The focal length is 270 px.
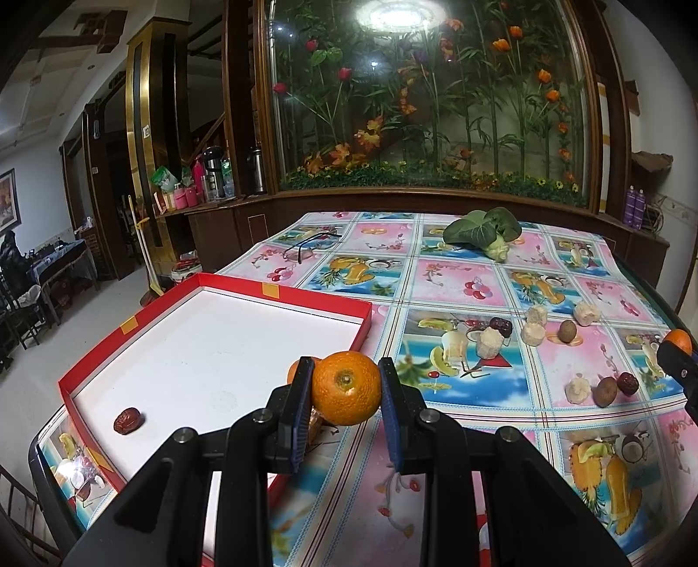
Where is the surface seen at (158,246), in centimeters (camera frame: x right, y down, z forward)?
(-156.4, -40.8, 182.5)

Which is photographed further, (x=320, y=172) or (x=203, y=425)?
(x=320, y=172)

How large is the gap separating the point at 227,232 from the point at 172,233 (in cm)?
72.5

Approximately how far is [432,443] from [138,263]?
13.698 feet

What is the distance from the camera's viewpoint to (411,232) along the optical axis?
0.519 m

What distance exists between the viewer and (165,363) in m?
0.224

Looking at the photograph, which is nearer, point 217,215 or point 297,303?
point 297,303

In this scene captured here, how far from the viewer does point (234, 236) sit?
1.435 metres

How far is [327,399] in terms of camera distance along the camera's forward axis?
98 millimetres

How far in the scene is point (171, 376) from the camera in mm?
209

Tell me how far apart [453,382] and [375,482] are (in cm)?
10.6

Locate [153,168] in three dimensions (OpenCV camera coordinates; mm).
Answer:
(-1426, -939, 1454)

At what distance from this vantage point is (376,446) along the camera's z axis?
0.529 ft

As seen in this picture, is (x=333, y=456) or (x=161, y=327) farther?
(x=161, y=327)

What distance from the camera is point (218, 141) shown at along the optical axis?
1563 mm

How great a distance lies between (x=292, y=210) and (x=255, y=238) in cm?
27.9

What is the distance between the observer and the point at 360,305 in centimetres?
27.0

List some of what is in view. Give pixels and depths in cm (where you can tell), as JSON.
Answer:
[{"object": "red tray", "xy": [279, 292], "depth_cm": 30.5}, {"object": "leafy green vegetable", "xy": [482, 229], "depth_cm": 40.3}, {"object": "red date", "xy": [129, 420]}]
